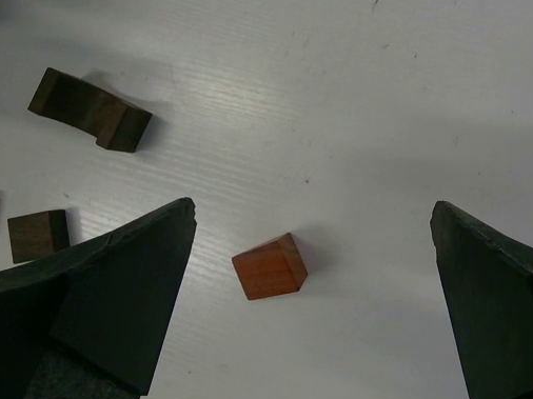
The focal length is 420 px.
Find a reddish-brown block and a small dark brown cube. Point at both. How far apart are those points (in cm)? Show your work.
Reddish-brown block: pixel (270, 270), depth ≈ 23.4 cm
Small dark brown cube: pixel (38, 234), depth ≈ 26.1 cm
Gap across the image ≈ 15.2 cm
Depth gap = 26.1 - 23.4 = 2.7 cm
Distance = sqrt(gap across the image^2 + depth gap^2) = sqrt(15.2^2 + 2.7^2) = 15.4 cm
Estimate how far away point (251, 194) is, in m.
0.27
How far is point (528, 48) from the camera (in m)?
0.26
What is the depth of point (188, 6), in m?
0.28
